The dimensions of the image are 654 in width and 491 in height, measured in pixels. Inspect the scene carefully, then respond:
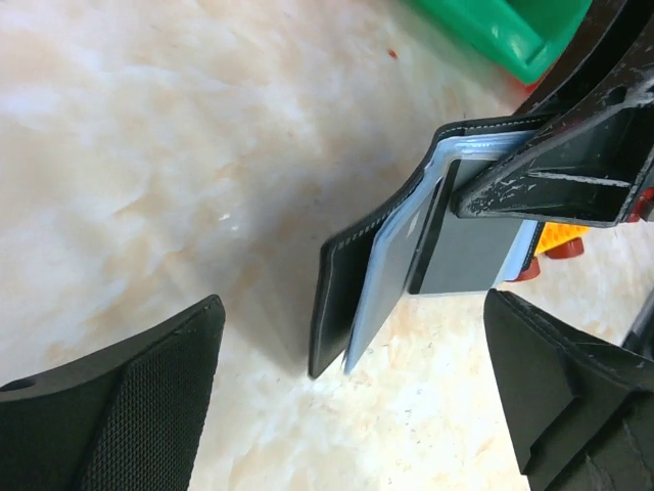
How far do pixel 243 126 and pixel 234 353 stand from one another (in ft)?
0.368

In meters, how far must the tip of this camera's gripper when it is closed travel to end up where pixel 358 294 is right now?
0.029

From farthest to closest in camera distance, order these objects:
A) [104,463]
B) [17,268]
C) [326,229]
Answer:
[326,229], [17,268], [104,463]

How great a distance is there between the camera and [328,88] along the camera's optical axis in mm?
256

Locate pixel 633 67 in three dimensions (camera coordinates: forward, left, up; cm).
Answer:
(16.7, -12.3, 7.2)

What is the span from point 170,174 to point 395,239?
4.31 inches

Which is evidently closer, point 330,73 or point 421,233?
point 421,233

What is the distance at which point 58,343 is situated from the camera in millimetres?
178

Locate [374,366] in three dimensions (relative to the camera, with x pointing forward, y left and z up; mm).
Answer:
(251, -27, -69)

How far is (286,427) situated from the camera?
22.1 cm

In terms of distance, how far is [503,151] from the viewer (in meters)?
0.199

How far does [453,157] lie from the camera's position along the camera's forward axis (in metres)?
0.194

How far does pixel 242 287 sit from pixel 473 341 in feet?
0.547

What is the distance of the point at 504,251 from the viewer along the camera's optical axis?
236 millimetres

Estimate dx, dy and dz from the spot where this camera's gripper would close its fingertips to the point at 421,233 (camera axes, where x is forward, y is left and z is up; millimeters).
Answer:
(61, -34, 25)

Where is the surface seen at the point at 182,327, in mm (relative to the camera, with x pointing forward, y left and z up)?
(113, 36, -21)

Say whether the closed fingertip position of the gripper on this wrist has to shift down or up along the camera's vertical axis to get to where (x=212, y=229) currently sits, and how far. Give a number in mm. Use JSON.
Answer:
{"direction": "up", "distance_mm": 27}

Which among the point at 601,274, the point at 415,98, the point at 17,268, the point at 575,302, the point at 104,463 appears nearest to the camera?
the point at 104,463

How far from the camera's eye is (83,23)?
195 mm

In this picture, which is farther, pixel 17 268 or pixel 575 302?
pixel 575 302

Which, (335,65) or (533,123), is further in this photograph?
(335,65)

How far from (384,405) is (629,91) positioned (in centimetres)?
19.7

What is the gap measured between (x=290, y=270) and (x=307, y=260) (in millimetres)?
11

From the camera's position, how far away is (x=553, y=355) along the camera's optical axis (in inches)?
3.72

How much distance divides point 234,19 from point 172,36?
3.5cm

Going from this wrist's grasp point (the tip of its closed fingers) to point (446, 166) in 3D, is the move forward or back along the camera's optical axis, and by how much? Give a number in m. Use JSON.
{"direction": "forward", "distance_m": 0.044}

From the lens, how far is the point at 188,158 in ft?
0.694
